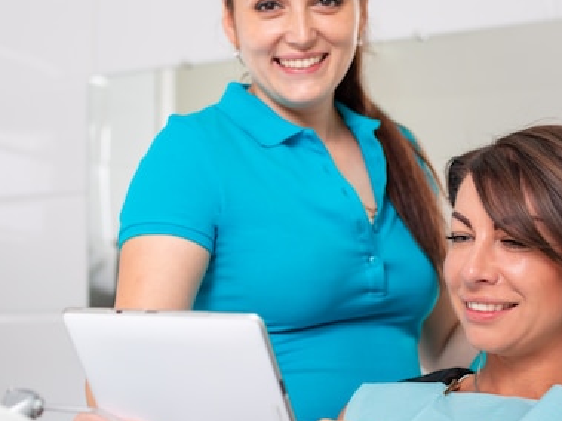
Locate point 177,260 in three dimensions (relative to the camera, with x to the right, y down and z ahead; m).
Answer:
(-0.13, 0.06, 1.44)

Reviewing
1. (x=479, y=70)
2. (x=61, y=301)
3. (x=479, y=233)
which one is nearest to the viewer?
(x=479, y=233)

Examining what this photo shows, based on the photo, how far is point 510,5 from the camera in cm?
202

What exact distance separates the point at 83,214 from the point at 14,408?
5.24 feet

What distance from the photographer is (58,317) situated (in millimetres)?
2409

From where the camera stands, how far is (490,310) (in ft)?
4.48

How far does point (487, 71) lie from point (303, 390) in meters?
0.74

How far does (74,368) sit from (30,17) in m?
0.75

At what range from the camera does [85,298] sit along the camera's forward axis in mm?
2373

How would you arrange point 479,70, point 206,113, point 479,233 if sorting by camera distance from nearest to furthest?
point 479,233, point 206,113, point 479,70

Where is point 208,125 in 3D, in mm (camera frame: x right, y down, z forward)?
(-98, -115, 1596)

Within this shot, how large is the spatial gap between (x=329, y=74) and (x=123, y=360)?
66 centimetres

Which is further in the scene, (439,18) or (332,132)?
(439,18)

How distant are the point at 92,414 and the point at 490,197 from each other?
1.74 ft

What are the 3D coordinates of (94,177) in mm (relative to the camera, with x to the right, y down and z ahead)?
(-374, -67, 2378)

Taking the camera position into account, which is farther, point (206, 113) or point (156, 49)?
point (156, 49)

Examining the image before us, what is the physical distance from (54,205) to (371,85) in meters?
0.73

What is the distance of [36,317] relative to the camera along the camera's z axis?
244 centimetres

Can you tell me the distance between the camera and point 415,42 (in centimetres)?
210

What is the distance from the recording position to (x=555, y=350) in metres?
1.40

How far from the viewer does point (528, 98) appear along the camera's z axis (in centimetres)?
198

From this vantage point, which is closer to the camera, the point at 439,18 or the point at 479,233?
the point at 479,233

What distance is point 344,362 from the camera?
1.56m
